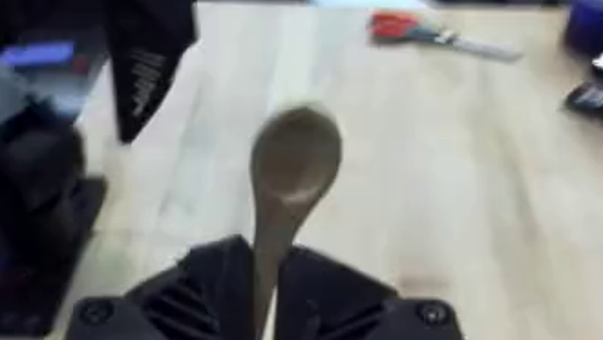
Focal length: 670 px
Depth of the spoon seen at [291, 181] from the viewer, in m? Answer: Roughly 0.188 m.
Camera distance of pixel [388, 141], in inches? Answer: Roughly 28.6 in.
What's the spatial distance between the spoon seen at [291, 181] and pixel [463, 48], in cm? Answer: Roughly 74.0 cm.
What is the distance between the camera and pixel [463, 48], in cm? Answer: Roughly 88.0 cm.
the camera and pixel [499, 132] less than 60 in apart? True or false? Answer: True.
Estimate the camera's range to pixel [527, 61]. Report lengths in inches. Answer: Roughly 33.9 in.
